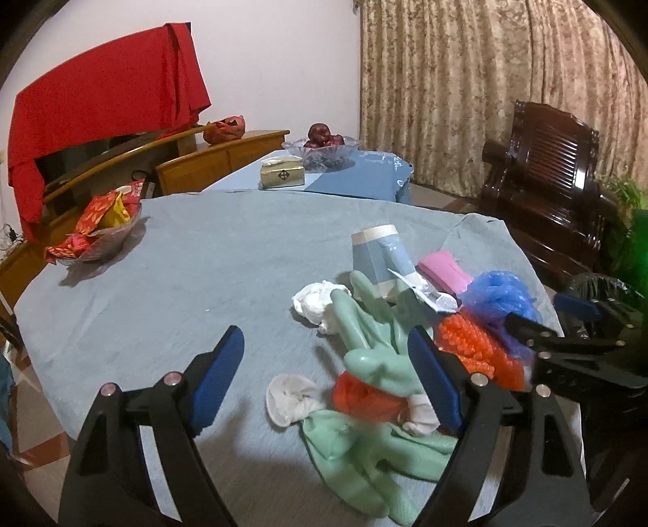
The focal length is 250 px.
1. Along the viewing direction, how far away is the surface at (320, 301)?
approx. 24.8 cm
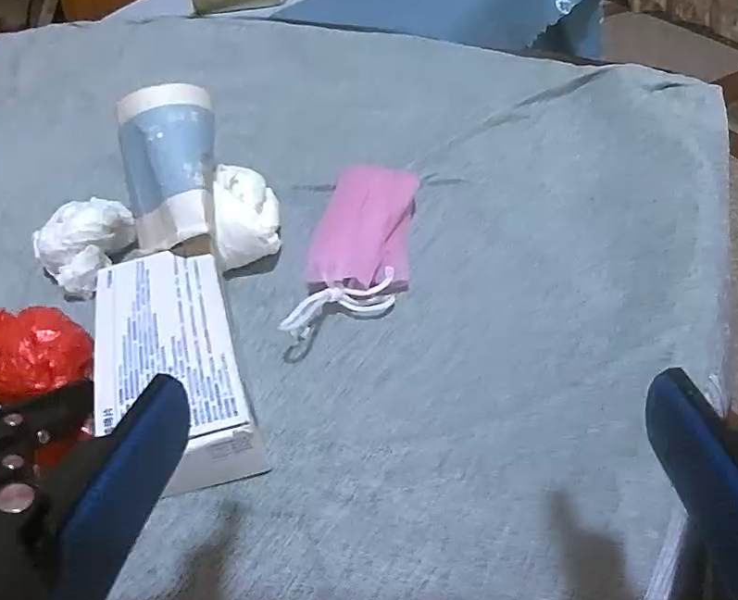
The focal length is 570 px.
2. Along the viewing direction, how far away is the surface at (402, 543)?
approx. 16.9 cm
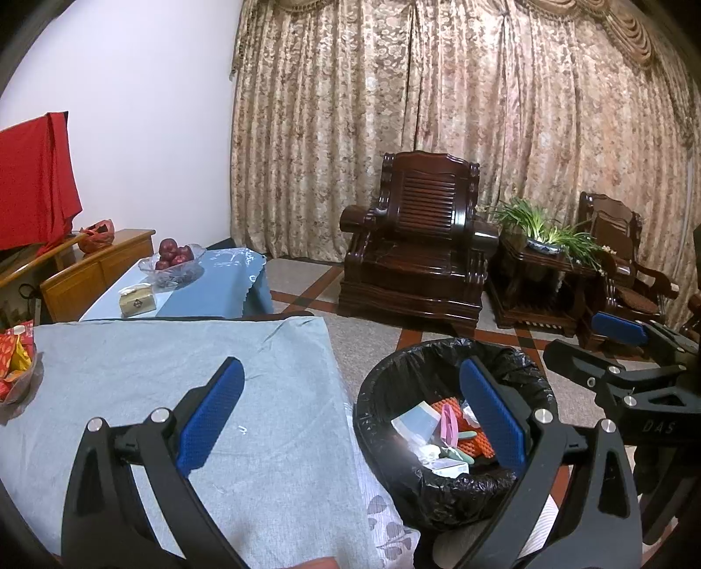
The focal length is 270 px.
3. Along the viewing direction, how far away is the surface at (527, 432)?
approx. 6.1 cm
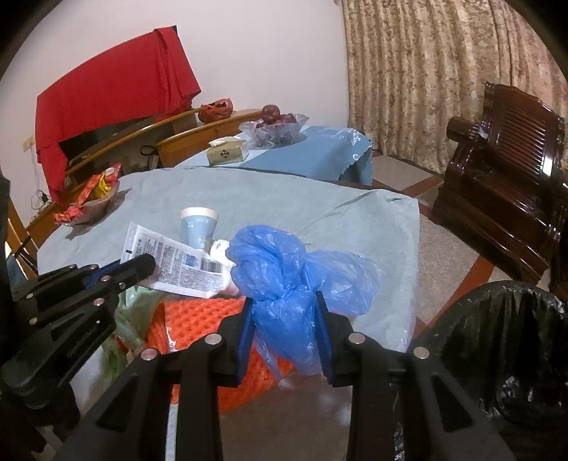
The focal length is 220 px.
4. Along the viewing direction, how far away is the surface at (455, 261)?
approx. 81.8 cm
